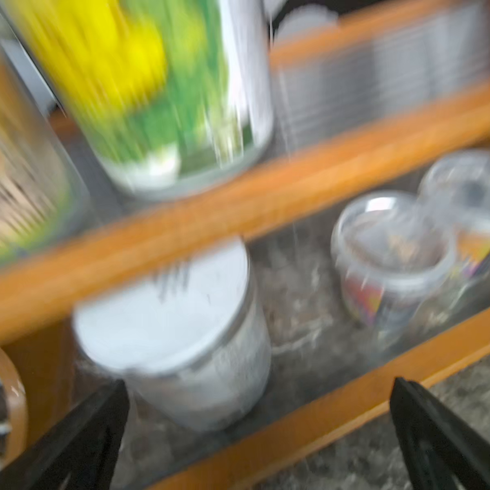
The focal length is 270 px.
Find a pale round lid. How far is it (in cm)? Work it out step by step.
Pixel: (148, 329)
Endpoints: (86, 354), (246, 288)
Span in the image = sqrt((246 - 86)**2 + (354 - 288)**2) = 173 px
Actual span ~ 6.7 cm
Distance from the camera = focal length * actual span / span in the image = 270 * 6.7 / 173 = 10.5 cm
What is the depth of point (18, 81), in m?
0.084
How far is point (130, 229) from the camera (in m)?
0.088
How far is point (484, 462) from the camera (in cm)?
6.0
